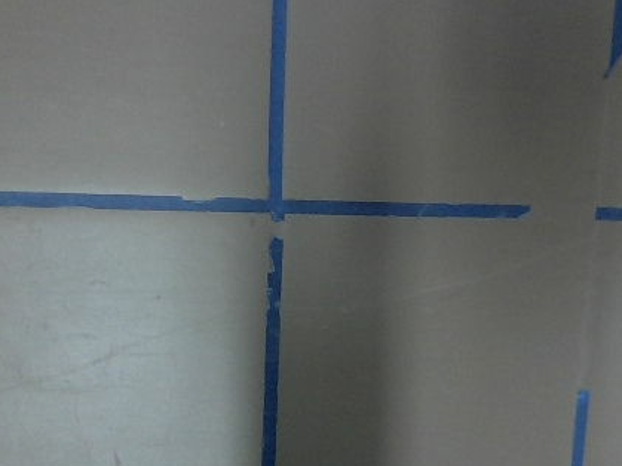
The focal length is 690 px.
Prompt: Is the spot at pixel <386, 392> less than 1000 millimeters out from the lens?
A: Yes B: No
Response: A

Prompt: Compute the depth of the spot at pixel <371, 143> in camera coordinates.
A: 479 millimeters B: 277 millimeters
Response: A

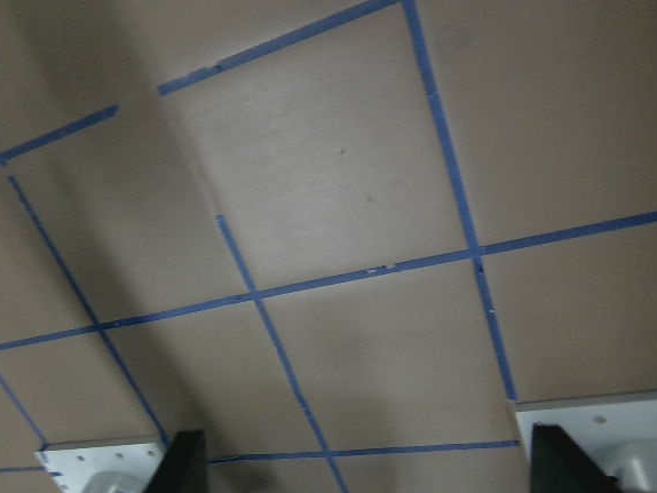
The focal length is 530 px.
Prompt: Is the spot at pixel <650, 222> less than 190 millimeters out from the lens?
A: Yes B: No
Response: B

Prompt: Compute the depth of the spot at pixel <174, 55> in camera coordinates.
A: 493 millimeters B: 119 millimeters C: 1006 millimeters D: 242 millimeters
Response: A

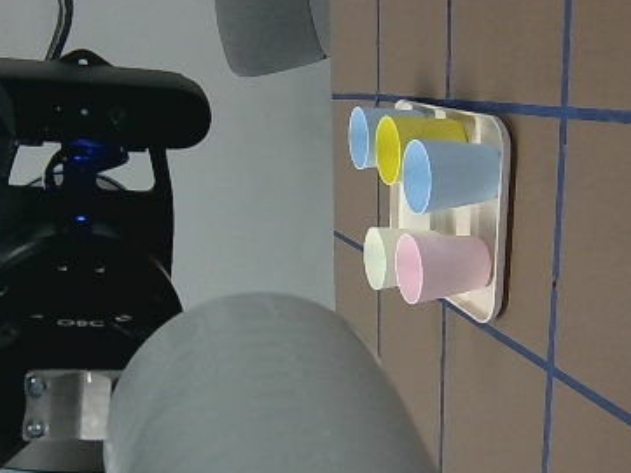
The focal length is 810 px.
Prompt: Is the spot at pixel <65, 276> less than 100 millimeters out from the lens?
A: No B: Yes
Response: A

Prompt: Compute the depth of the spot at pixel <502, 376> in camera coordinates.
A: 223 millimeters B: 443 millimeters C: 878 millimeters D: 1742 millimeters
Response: C

